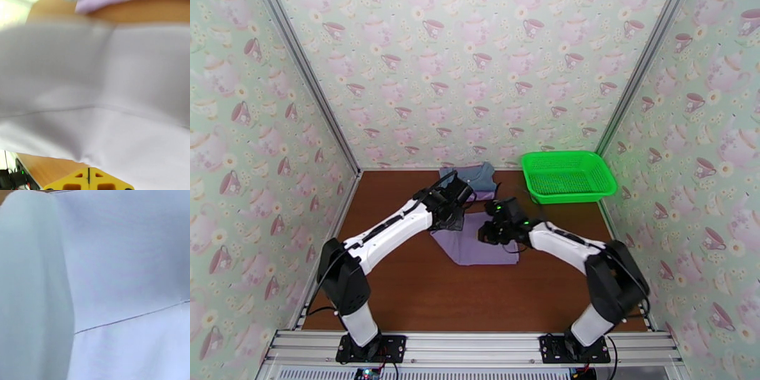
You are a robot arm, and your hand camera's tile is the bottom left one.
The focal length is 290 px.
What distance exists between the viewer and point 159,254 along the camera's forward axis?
0.26 m

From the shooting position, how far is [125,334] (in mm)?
252

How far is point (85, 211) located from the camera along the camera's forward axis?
0.819ft

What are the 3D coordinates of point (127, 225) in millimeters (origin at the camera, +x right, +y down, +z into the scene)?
(31, -54, 257)

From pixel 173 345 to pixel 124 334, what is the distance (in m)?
0.05

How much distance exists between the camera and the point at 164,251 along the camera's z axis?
26.5 centimetres

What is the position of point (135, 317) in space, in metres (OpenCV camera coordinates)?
(0.038, 0.029, 0.256)

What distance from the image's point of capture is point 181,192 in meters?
0.27

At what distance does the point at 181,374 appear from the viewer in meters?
0.26

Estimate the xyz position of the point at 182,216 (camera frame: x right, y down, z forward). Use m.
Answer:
(0.091, -0.068, 0.272)

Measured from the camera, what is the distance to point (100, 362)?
24.5 centimetres

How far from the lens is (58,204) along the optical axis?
243 mm

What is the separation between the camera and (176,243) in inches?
10.57

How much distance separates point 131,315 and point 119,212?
9.2cm

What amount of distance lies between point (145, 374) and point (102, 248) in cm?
12.0

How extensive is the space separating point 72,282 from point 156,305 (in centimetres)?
8.2
